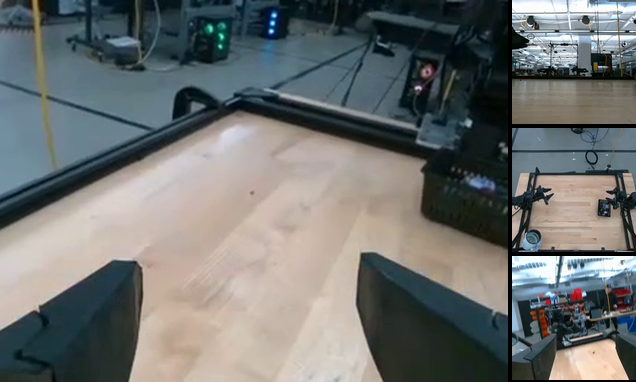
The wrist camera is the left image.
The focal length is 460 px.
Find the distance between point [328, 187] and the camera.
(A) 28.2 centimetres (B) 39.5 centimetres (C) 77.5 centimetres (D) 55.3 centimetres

D

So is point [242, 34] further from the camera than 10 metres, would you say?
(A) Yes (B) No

B

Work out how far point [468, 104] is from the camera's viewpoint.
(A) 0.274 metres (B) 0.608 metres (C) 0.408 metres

B

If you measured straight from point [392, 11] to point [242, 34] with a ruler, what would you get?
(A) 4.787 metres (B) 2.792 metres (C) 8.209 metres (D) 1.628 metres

A

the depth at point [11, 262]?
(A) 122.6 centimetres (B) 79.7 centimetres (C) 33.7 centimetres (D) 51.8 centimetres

C

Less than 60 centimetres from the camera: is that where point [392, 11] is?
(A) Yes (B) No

B

